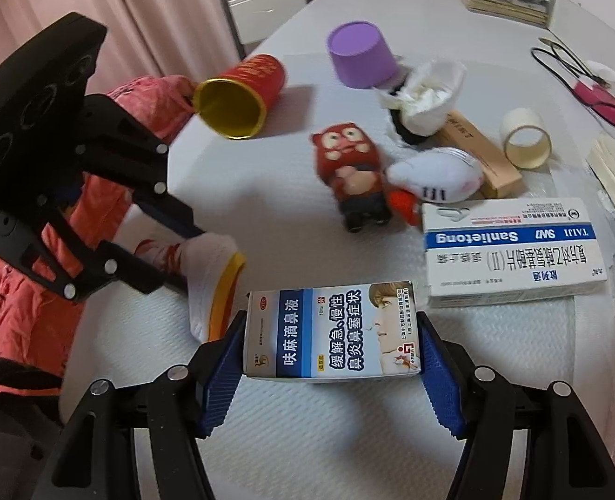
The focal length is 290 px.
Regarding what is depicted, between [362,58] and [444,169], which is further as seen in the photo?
[362,58]

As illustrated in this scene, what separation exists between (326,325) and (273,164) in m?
0.161

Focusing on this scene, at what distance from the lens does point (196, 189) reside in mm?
239

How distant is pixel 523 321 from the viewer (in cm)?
12.3

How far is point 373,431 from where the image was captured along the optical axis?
0.121 metres

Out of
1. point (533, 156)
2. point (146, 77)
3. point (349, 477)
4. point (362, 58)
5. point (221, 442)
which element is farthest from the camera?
point (146, 77)

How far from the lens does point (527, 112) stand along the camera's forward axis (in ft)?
0.460

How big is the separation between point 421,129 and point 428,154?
36mm

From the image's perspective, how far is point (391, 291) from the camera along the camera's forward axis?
4.16 inches

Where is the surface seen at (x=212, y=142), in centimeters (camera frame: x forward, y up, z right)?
(27.1, 11.0, -9.9)

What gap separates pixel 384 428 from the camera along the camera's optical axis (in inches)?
4.72

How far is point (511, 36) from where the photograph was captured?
0.287m

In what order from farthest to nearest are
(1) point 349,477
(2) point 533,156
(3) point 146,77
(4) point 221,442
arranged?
(3) point 146,77
(2) point 533,156
(4) point 221,442
(1) point 349,477

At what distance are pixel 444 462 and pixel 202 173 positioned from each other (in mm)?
283

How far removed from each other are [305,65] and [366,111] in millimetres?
146

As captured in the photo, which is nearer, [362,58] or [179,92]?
[362,58]

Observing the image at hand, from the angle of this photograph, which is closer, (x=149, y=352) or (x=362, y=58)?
(x=149, y=352)

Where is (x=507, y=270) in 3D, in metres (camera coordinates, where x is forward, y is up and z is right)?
(0.120, -0.011, 0.101)

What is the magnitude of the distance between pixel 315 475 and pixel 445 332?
0.103 metres

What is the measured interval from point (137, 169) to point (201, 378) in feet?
0.379

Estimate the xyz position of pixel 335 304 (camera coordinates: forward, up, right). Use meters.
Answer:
(0.108, -0.021, 0.011)

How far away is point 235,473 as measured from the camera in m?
0.123

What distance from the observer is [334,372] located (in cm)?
9.5
